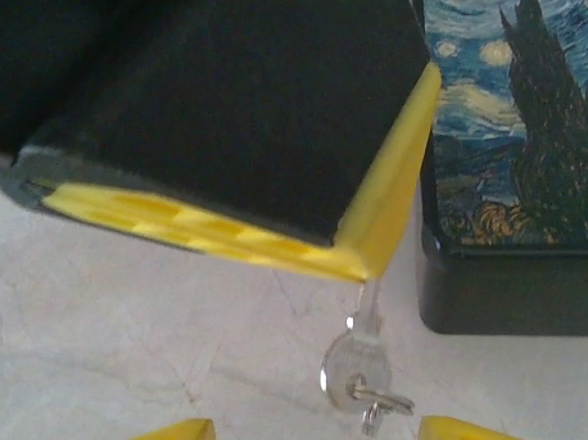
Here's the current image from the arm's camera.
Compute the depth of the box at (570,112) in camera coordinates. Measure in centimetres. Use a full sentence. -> The camera is separated from the box at (570,112) by 19.5 centimetres.
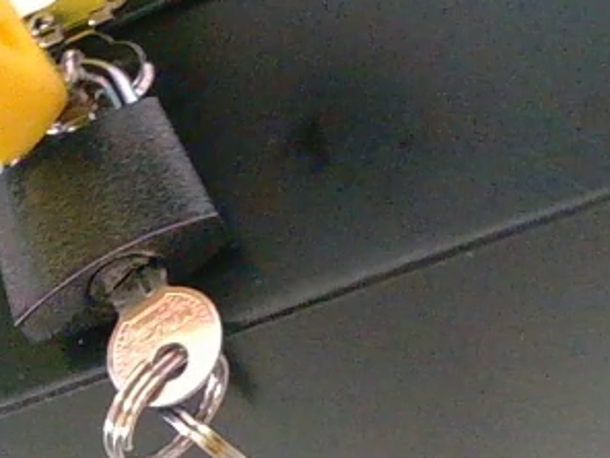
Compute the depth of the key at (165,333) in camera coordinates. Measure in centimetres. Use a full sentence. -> The camera is separated from the key at (165,333) by 11.1 centimetres.
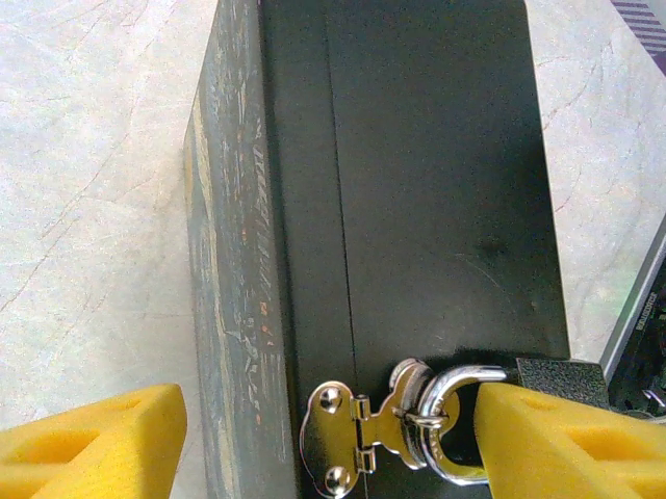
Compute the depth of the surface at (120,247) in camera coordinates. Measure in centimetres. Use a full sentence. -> The camera is separated from the surface at (120,247) by 23.3 centimetres.
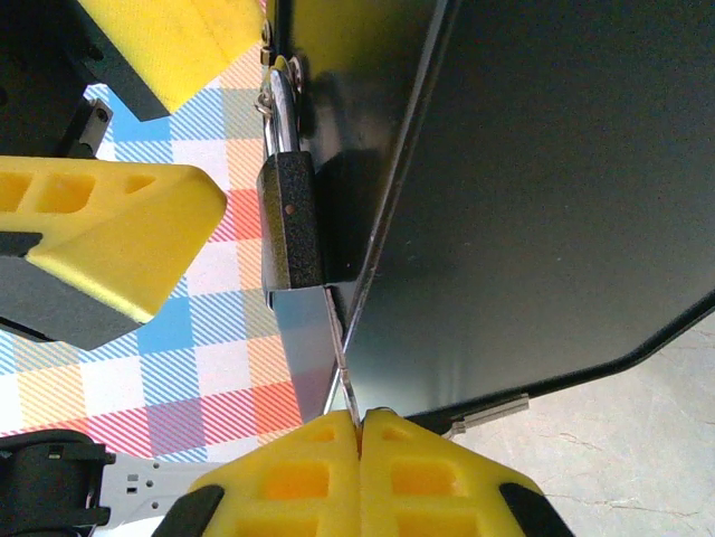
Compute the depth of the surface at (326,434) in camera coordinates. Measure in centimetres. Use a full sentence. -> The camera is separated from the surface at (326,434) by 8.1 centimetres.
